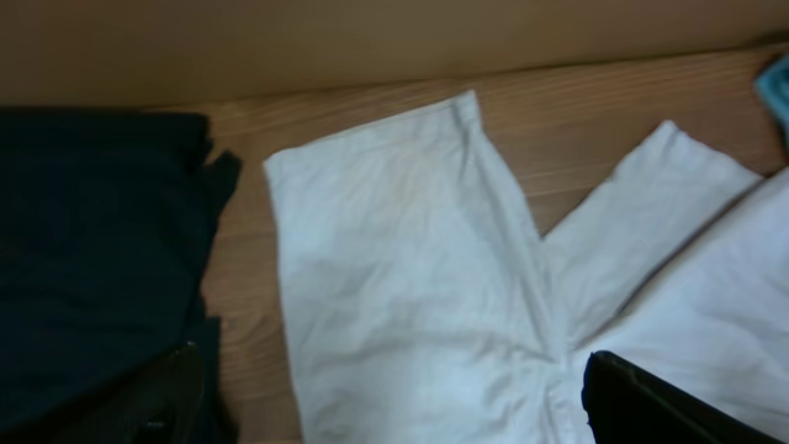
Q: left or right of the jaws: the black garment at pixel (x=114, y=199)
Answer in a sentence.
A: That's left.
Q: I'd like the distance from the camera to the black garment at pixel (x=114, y=199). In m, please. Tell me briefly.
A: Looks like 0.41 m.
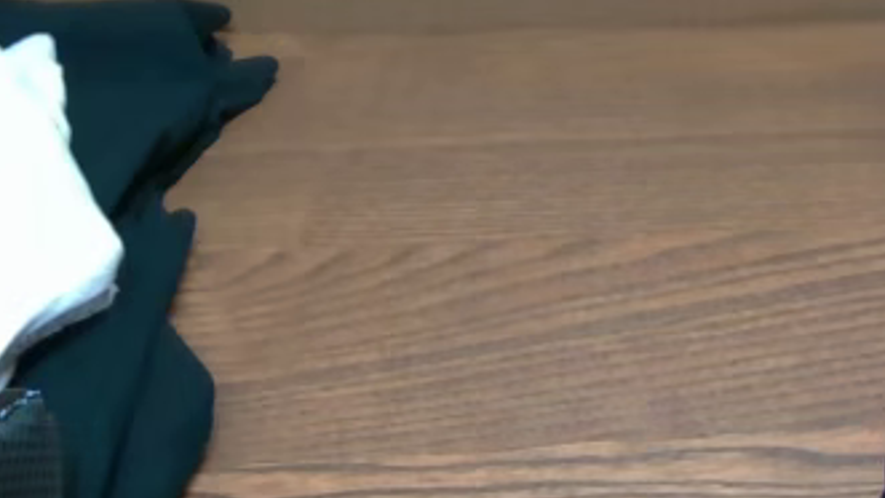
Q: left or right of the jaws: the black garment at pixel (x=159, y=87)
Answer in a sentence.
A: That's left.
Q: I'd like the distance from the camera to the black garment at pixel (x=159, y=87). In m, please. Tell me briefly.
A: Looks like 0.47 m.
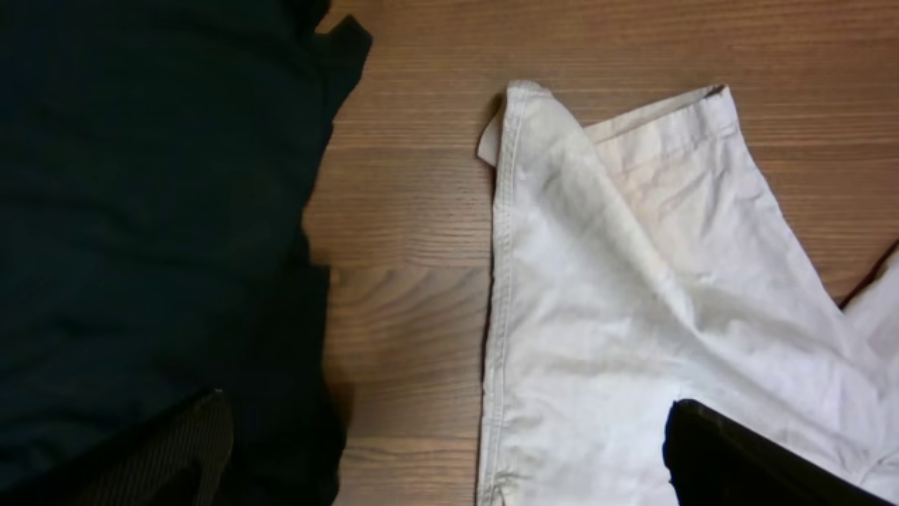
Q: left or right of the jaws: the black garment at pixel (x=173, y=97)
Answer in a sentence.
A: That's left.
Q: I'd like the distance from the camera to the black garment at pixel (x=173, y=97). In m, please. Tell me briefly.
A: Looks like 0.31 m.
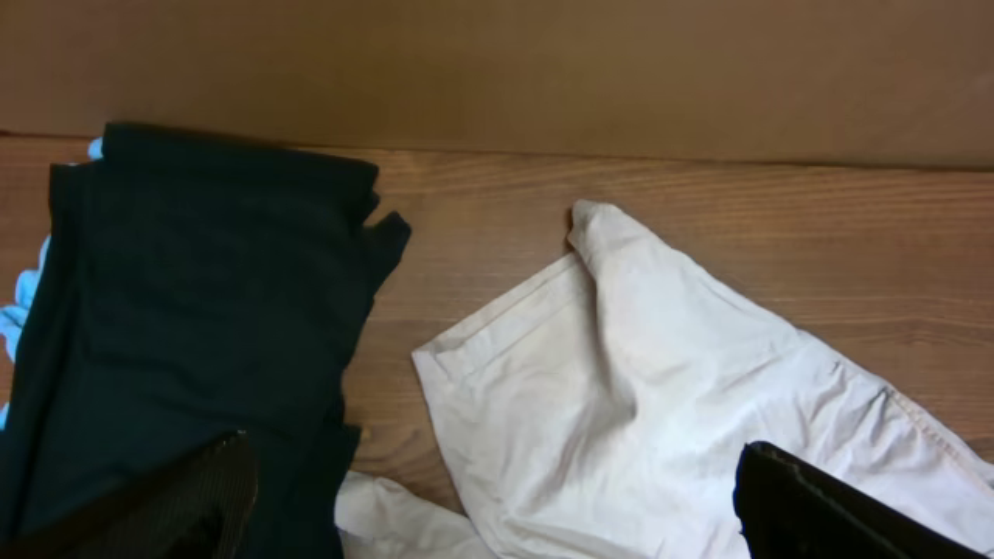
Q: left or right of the jaws: the black garment at pixel (x=219, y=266)
Answer in a sentence.
A: That's left.
Q: I'd like the distance from the camera to the black garment at pixel (x=219, y=266). In m, please. Tell me briefly.
A: Looks like 0.41 m.
